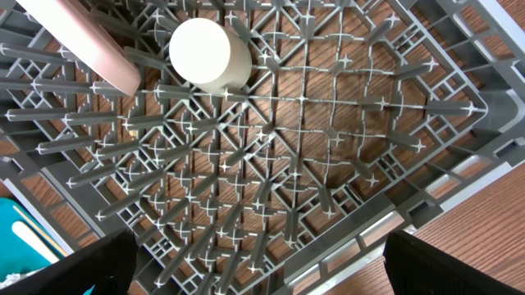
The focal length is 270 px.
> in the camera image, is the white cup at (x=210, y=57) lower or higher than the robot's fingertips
higher
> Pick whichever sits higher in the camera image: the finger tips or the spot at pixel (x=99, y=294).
the finger tips
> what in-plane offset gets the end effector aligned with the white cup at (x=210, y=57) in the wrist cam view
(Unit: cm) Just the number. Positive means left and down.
(4.6, -4.5)
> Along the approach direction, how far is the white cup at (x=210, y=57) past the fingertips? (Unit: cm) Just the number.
17.8
